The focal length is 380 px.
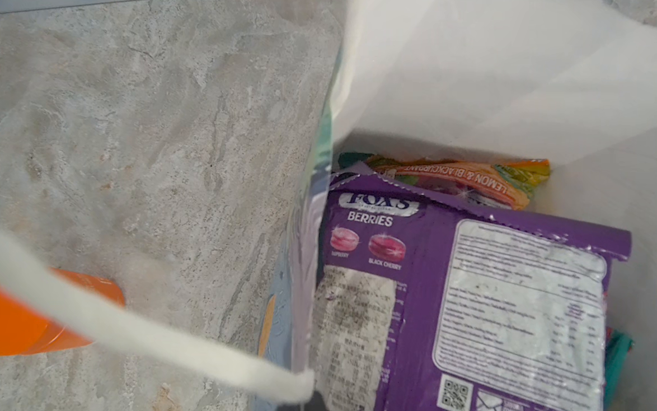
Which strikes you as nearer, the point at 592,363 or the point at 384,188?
the point at 592,363

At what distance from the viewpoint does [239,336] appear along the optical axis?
330 mm

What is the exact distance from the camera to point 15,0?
15.34 inches

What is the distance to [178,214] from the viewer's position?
0.348 meters

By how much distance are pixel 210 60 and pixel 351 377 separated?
0.337 metres

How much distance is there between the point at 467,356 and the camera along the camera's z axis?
160 mm

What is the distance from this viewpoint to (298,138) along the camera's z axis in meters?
0.381

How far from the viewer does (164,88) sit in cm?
37.6

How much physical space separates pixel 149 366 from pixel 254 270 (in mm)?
115

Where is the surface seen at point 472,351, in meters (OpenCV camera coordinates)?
(0.058, 0.055, 0.160)

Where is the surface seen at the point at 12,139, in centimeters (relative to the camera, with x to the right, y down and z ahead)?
(-30.8, -6.0, 34.5)

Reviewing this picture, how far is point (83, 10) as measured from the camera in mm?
384

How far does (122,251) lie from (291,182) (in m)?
0.167

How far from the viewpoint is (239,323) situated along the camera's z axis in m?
0.332

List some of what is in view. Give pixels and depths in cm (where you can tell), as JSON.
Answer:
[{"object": "yellow-orange packet", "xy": [464, 179], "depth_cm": 23.1}, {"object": "orange-capped bottle", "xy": [27, 316], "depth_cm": 21.6}, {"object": "cord handle", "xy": [68, 309]}, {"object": "purple packet", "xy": [474, 316], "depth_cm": 16.2}, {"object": "paper bag", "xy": [503, 70]}]

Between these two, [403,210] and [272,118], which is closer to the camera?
[403,210]

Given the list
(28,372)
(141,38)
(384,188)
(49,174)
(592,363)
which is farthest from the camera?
(141,38)

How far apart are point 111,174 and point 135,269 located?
90mm
